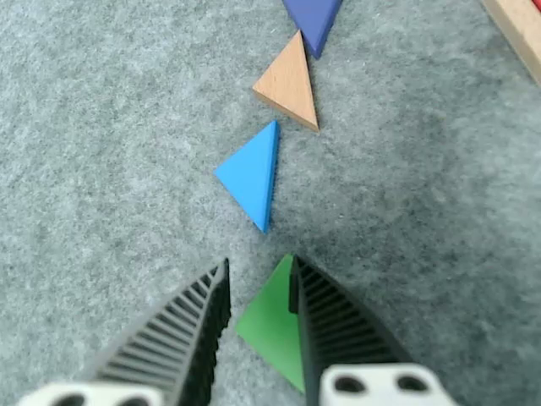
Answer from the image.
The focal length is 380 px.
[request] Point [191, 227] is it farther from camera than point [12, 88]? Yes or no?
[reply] No.
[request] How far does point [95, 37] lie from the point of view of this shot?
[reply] Roughly 21.9cm.
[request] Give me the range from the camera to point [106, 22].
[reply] The depth is 22.0cm.
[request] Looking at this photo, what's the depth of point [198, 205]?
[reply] That's 17.3cm.
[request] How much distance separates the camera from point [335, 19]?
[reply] Estimated at 17.2cm.
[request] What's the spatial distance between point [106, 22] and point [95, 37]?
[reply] Approximately 1.1cm.
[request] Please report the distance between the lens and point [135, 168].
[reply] That's 18.9cm.
